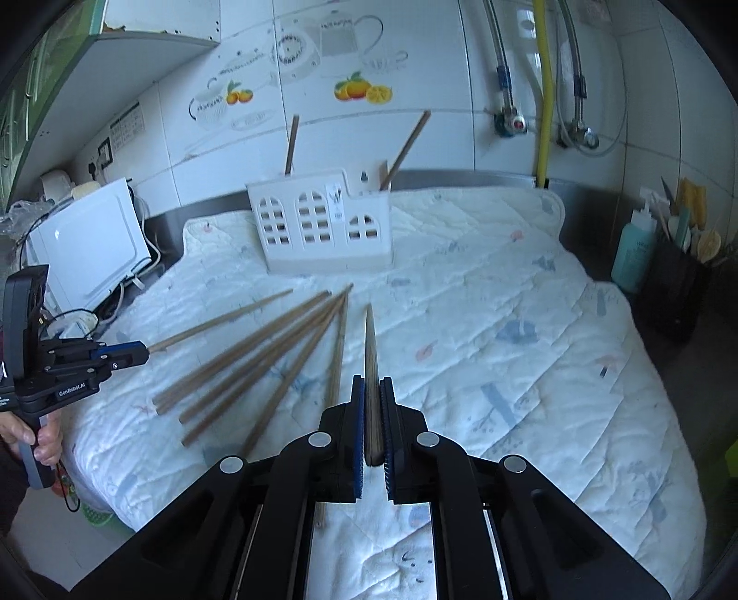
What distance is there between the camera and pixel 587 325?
9.26 inches

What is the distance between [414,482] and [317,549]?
0.12 metres

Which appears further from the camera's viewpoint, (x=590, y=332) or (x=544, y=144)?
(x=544, y=144)

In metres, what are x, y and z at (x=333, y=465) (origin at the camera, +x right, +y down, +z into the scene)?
(-0.009, 0.041, 0.069)

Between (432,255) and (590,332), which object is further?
(432,255)

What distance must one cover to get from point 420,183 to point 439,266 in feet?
0.55

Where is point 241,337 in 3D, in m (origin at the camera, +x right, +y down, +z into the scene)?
(-0.140, 0.026, 0.292)

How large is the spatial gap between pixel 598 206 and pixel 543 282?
26.2cm

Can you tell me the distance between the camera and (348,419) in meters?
0.09

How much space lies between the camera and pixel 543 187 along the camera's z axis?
1.278 feet

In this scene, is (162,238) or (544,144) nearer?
(544,144)

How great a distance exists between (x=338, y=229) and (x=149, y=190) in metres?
0.61

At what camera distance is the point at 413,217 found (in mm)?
464

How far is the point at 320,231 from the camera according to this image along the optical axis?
0.36m

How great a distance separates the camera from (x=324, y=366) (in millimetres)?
246

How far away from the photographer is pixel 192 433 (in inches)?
7.51

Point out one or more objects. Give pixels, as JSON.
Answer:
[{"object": "dark caddy", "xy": [674, 286]}, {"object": "tiled wall", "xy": [415, 56]}, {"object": "white appliance", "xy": [88, 249]}, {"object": "yellow pipe", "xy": [544, 93]}]

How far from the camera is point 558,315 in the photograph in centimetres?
25.7
